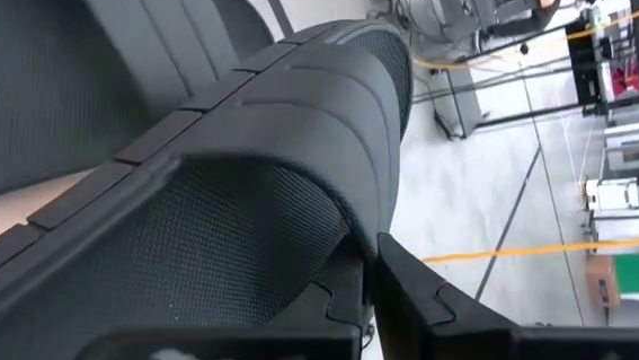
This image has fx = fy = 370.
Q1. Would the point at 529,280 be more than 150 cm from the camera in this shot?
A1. Yes.

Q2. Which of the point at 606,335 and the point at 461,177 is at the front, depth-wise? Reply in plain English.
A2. The point at 606,335 is nearer.

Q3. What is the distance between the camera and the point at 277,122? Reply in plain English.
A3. Close to 10.2 cm.

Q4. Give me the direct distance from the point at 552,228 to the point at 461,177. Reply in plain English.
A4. The distance is about 237.2 cm.

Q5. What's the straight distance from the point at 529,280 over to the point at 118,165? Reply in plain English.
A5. Straight line: 419.3 cm.

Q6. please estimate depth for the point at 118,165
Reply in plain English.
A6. Maybe 10.5 cm.

